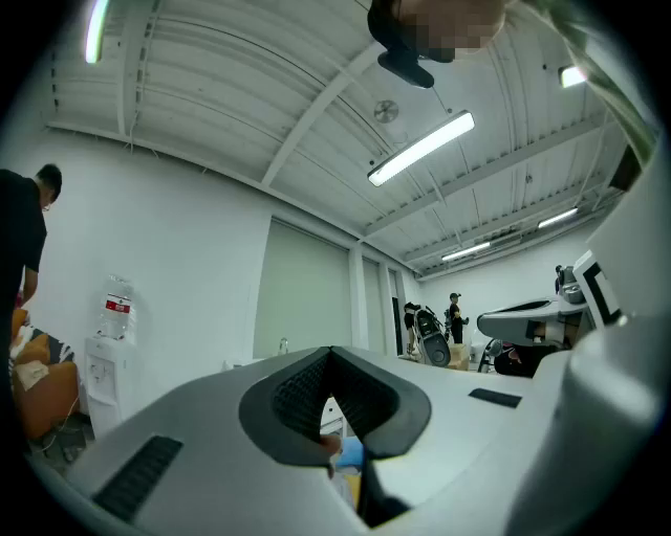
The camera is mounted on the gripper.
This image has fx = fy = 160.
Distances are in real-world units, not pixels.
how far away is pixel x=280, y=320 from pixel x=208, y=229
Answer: About 1.22 m, straight-line.
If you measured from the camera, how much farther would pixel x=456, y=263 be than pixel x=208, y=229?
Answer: Just about 2.68 m.
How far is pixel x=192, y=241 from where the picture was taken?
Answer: 1.16 m, roughly.
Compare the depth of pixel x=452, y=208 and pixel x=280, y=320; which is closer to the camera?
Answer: Pixel x=280, y=320 is in front.
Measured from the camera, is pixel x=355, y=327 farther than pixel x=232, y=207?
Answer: yes
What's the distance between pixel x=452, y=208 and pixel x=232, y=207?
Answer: About 3.27 m.
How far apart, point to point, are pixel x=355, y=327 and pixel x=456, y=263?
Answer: Close to 3.80 m.
